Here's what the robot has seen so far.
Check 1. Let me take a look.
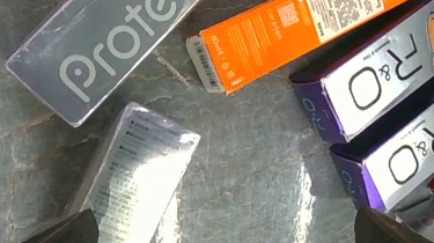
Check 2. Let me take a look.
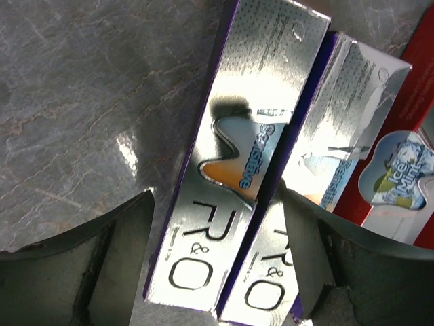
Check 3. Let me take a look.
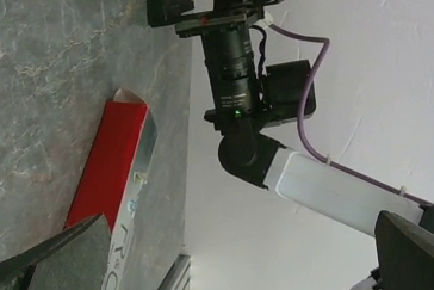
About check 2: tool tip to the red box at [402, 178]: 115 mm
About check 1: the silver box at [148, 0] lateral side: Left
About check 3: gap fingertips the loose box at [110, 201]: 248 mm
